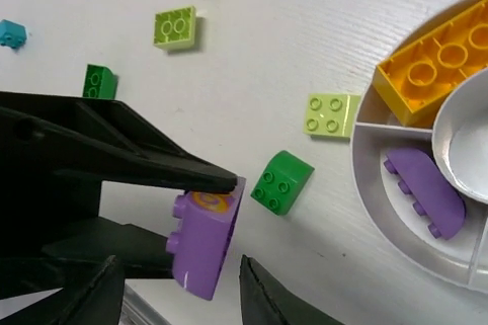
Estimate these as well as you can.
1. How distant is the purple lego at (x=199, y=242) from the dark green lego at (x=287, y=173)? A rough figure will do.
Roughly 21 centimeters.
2. Is the width of the dark green lego at (x=287, y=173) above 6 centimeters? (Y/N)
N
3. Checking: how far is the dark green lego at (x=287, y=173) from my camera right now? A rough figure will do.
It's 33 centimeters away.
